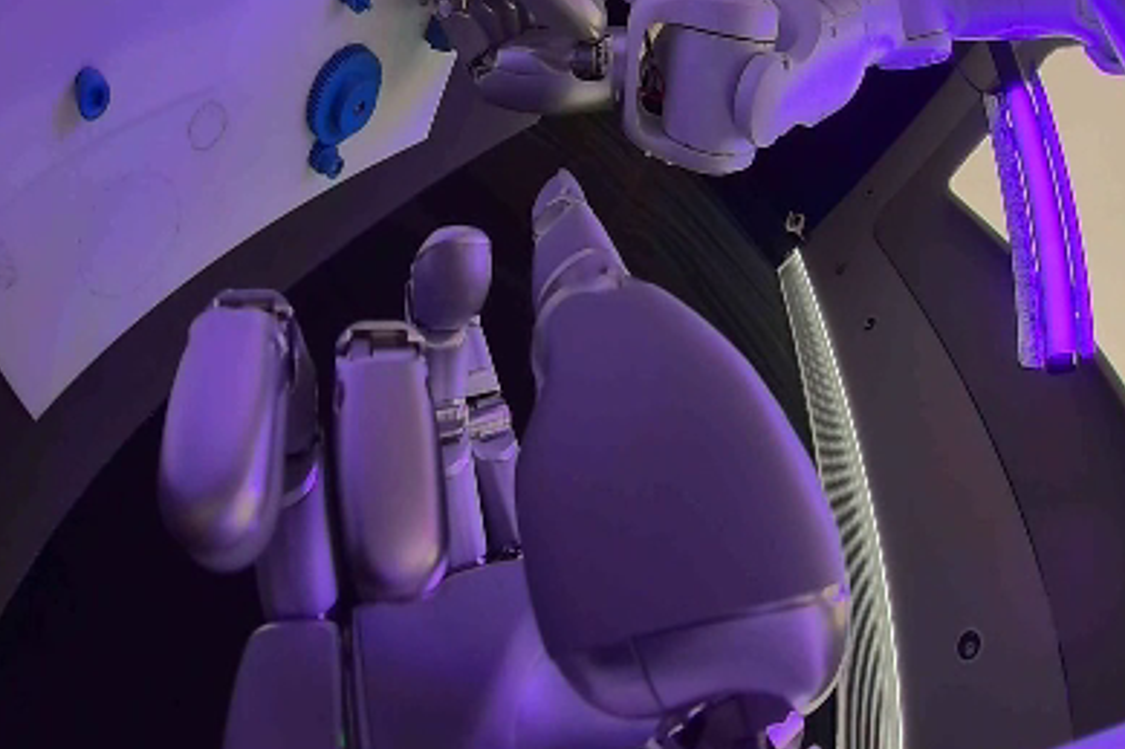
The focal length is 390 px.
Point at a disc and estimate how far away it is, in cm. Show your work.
Location: (342, 91)
Edges: (344, 47), (344, 140)
Size in the image = 140 − 47 = 93 px
True size ≈ 5.0 cm
Distance from the camera = focal length × true size / size in the image = 390 × 5.0 / 93 = 21.0 cm
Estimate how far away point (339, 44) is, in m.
0.200
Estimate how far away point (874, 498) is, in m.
1.214
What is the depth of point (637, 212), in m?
1.650
